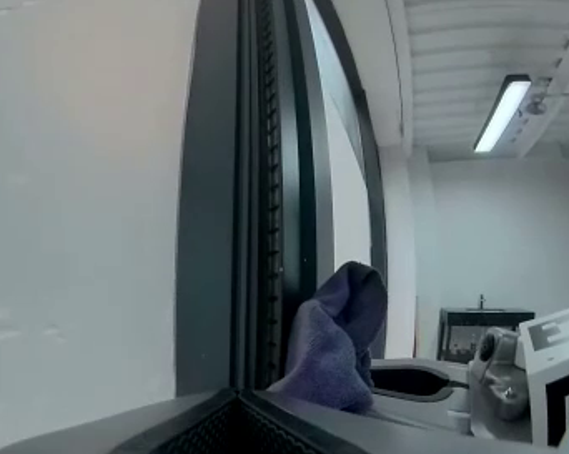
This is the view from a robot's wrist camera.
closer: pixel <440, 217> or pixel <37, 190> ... Pixel <37, 190>
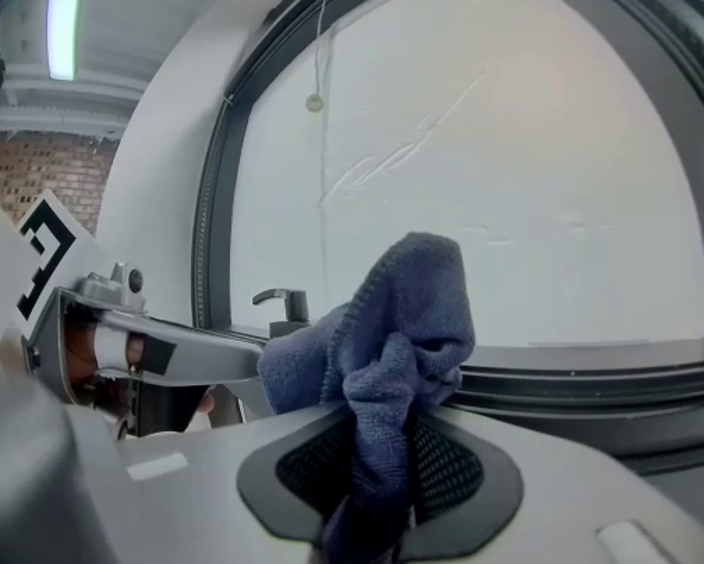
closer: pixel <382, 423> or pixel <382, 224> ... Pixel <382, 423>
